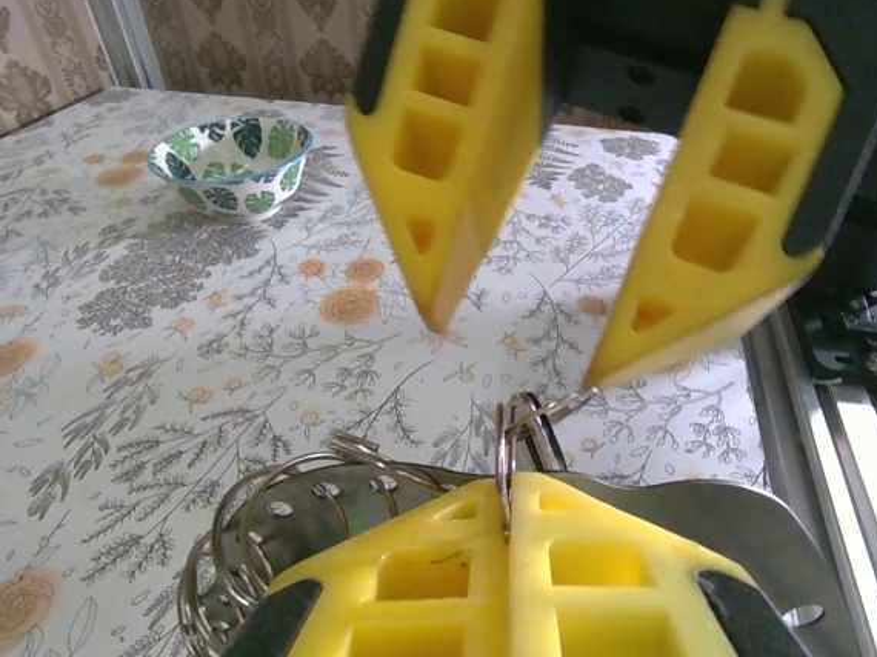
Report the depth value at the patterned bowl. (Unit: centimeters) Seen from the camera, the patterned bowl lies at a depth of 43.3 cm.
How wide is the patterned bowl, for grasping purposes in centimeters? The width across the patterned bowl works out to 11.1 cm.
